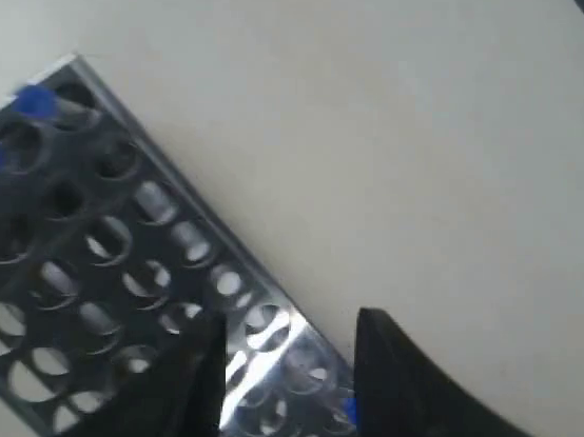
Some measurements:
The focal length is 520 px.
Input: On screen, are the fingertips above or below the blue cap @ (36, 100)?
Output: below
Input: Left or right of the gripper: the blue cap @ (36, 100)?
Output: left
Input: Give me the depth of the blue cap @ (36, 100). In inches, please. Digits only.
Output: 8.4
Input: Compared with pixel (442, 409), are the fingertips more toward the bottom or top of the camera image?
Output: top
